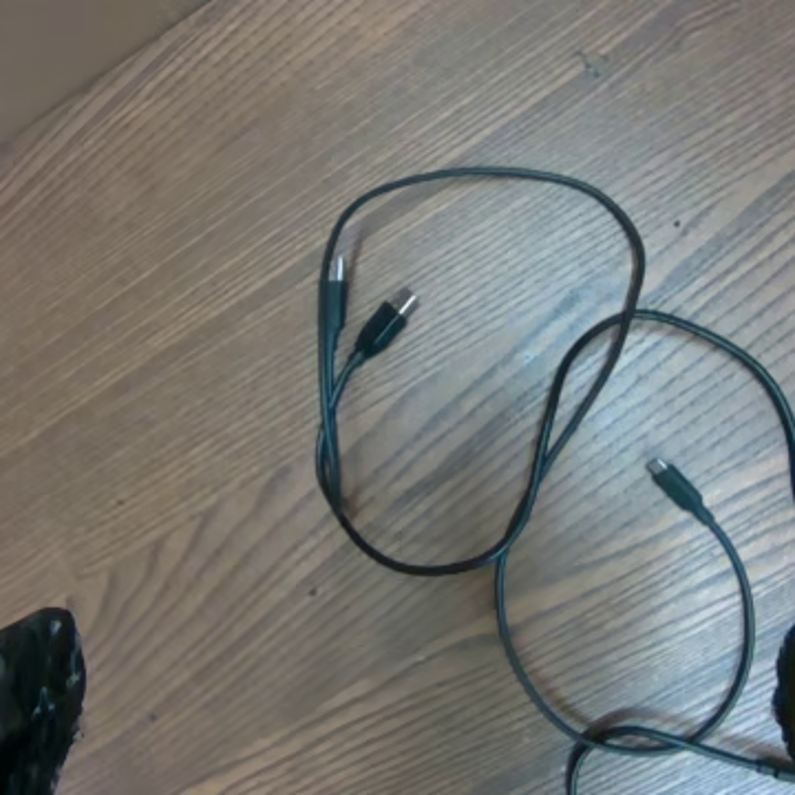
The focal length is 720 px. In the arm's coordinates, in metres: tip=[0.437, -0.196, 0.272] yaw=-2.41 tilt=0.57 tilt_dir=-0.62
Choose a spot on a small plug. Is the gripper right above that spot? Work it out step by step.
Small plug: pixel (385, 323)
Spot straight below the gripper: (510, 516)
Offset right in the picture ≈ -0.065 m
Offset up in the picture ≈ 0.100 m
Picture right, in the arm's axes = (cos(yaw), sin(yaw)) = (cos(-2.41), sin(-2.41)) = (-0.744, -0.668)
Picture up, in the arm's axes = (-sin(yaw), cos(yaw)) = (0.668, -0.744)
Move = offset right · picture right + offset up · picture up = -0.065 · (-0.744, -0.668) + 0.100 · (0.668, -0.744) = (0.115, -0.031) m
New position = tip + move = (0.437, -0.196) + (0.115, -0.031) = (0.552, -0.227) m
Distance to move = √(0.115² + (-0.031)²) = 0.119 m
Lined up (within 0.02 m)? 0.119 ≥ 0.02, so no
